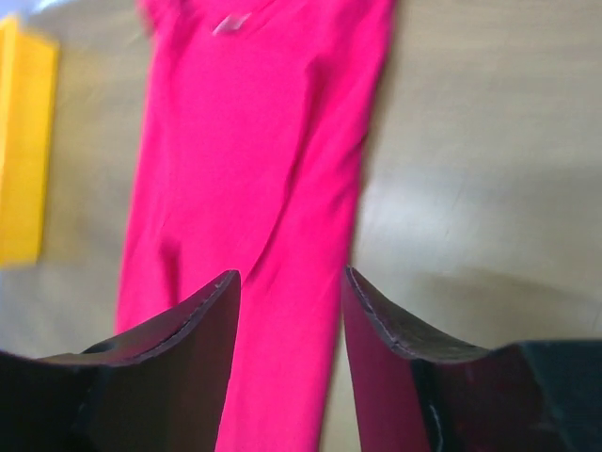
1. Camera-to-spot at pixel [388, 273] range?
a) 416 millimeters
b) 785 millimeters
c) 117 millimeters
d) 221 millimeters
d) 221 millimeters
2. Does the gap between the lens and the spot at pixel [412, 111] exceed 500 millimeters?
a) Yes
b) No
b) No
3. what is distance of the spot at pixel [554, 65] to the camera
a) 279 millimeters
b) 172 millimeters
b) 172 millimeters
4. Depth of the spot at pixel [121, 13] from the viewer?
a) 435 millimeters
b) 242 millimeters
c) 135 millimeters
d) 75 millimeters
a) 435 millimeters
5. Is distance camera to the spot at pixel [436, 27] smaller than 400 millimeters?
a) No
b) Yes
b) Yes
6. distance camera the spot at pixel [320, 185]
a) 514 millimeters
b) 1077 millimeters
c) 245 millimeters
c) 245 millimeters
7. Give me the range from the camera to the spot at pixel [562, 42].
a) 334 millimeters
b) 170 millimeters
b) 170 millimeters
